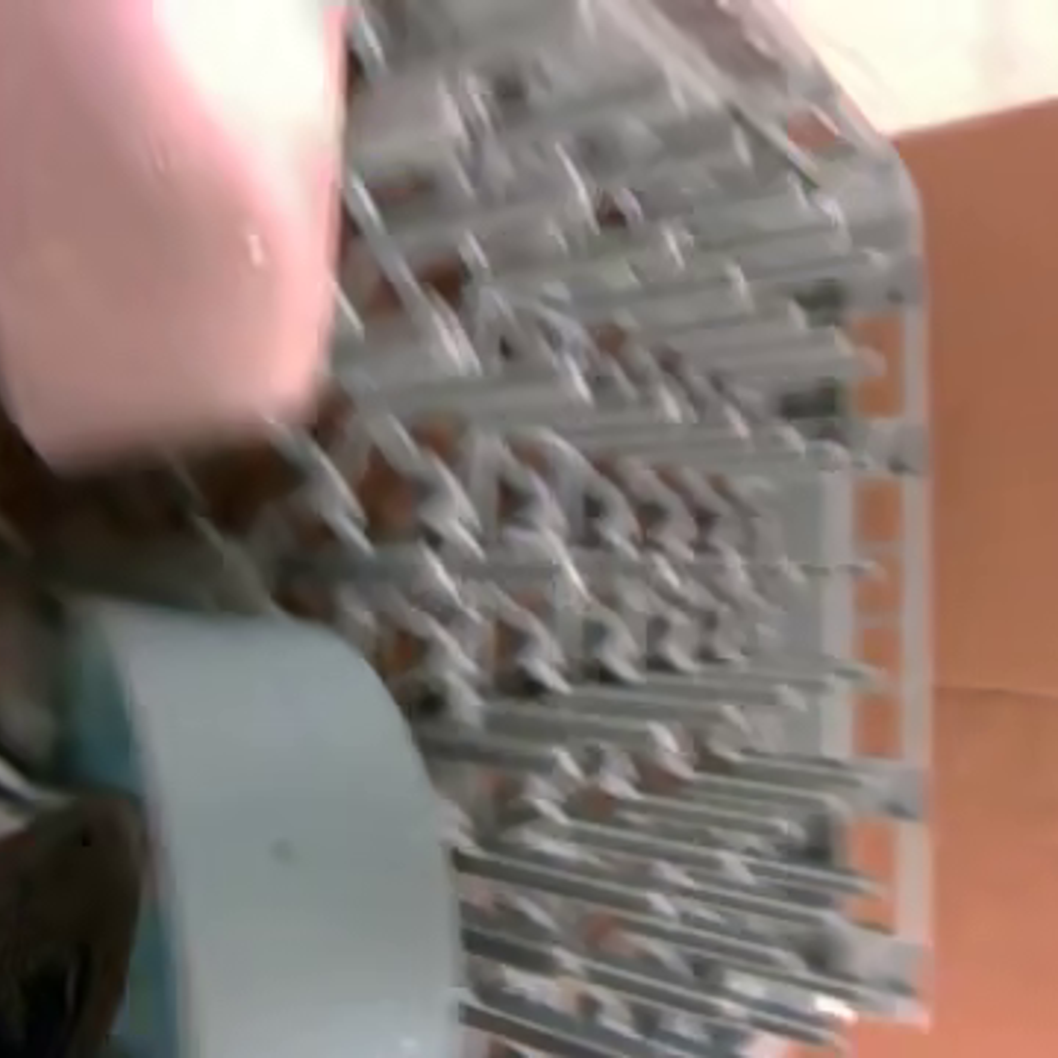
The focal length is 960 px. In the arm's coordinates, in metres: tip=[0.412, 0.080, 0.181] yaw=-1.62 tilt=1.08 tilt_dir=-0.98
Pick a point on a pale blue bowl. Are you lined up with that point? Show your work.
Pale blue bowl: at (274, 853)
Spot straight below the gripper: (181, 805)
Error right in the image ≈ 0.013 m
Error up in the image ≈ -0.008 m
Image right, in the arm's axes = (cos(yaw), sin(yaw)) = (cos(-1.62), sin(-1.62)) = (-0.049, -0.999)
Image up, in the arm's axes = (-sin(yaw), cos(yaw)) = (0.999, -0.049)
Move = error right × image right + error up × image up = 0.013 × (-0.049, -0.999) + (-0.008) × (0.999, -0.049) = (-0.009, -0.013) m
New position = tip + move = (0.412, 0.080) + (-0.009, -0.013) = (0.403, 0.067) m
Length of the move = √((-0.009)² + (-0.013)²) = 0.016 m
Lined up (within 0.02 m)? 0.016 < 0.02, so yes
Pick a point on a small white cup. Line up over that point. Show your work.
Small white cup: at (127, 204)
Spot straight below the gripper: (181, 805)
Error right in the image ≈ -0.010 m
Error up in the image ≈ 0.086 m
Image right, in the arm's axes = (cos(yaw), sin(yaw)) = (cos(-1.62), sin(-1.62)) = (-0.049, -0.999)
Image up, in the arm's axes = (-sin(yaw), cos(yaw)) = (0.999, -0.049)
Move = error right × image right + error up × image up = -0.010 × (-0.049, -0.999) + 0.086 × (0.999, -0.049) = (0.086, 0.006) m
New position = tip + move = (0.412, 0.080) + (0.086, 0.006) = (0.498, 0.086) m
Length of the move = √(0.086² + 0.006²) = 0.086 m
Already lined up (within 0.02 m)? 0.086 ≥ 0.02, so no
